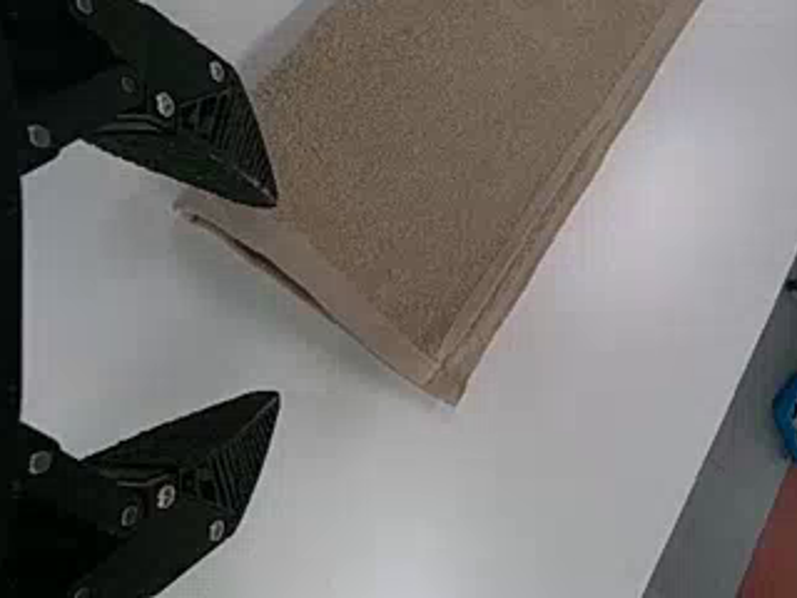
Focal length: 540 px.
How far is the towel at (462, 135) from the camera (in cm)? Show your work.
Actual span ≈ 17.5 cm
Opposite edges: (305, 41), (574, 203)
Apparent span = √((574 − 305)² + (203 − 41)²) = 314 px
Depth = focal length × actual span / apparent span = 540 × 17.5 / 314 = 30.1 cm
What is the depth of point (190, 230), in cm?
23.7
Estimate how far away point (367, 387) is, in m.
0.280
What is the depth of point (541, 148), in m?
0.323
